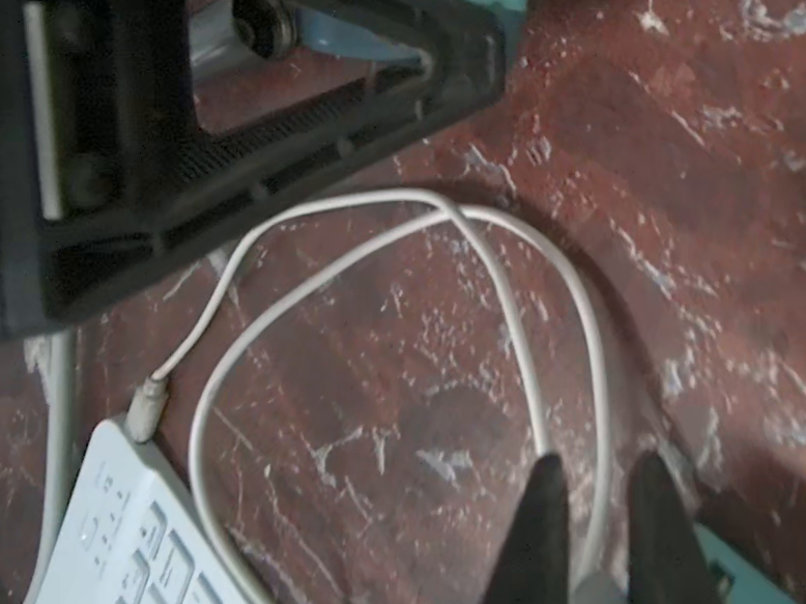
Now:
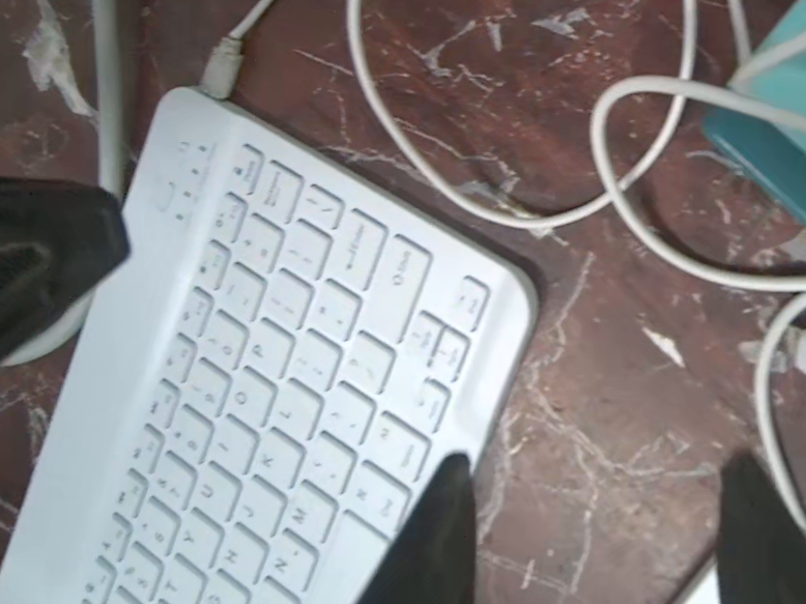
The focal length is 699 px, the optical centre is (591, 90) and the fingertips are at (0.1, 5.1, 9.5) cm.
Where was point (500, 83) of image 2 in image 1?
[381, 516]
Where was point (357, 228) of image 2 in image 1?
out of view
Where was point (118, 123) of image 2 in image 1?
[64, 437]
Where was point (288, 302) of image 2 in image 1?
out of view
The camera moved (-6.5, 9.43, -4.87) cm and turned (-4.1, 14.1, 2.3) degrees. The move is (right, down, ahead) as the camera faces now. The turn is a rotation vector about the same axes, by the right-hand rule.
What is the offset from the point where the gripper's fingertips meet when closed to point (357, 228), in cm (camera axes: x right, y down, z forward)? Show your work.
In image 1: out of view, so can't triangulate
Estimated depth: about 22.1 cm
Right of the camera: about -7.4 cm
Down from the camera: about 4.1 cm
Offset = (right, down, depth) - fingertips = (-7.4, 4.1, 22.1) - (0.1, 5.1, 9.5) = (-7.5, -1.0, 12.6) cm
Is that point where the fingertips would close? no
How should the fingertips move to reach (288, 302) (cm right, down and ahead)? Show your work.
In image 1: out of view, so can't triangulate
Estimated depth: about 22.8 cm
Right of the camera: about -9.9 cm
Down from the camera: about 6.4 cm
Offset = (right, down, depth) - fingertips = (-9.9, 6.4, 22.8) - (0.1, 5.1, 9.5) = (-10.0, 1.3, 13.3) cm
Is that point where the fingertips would close? no
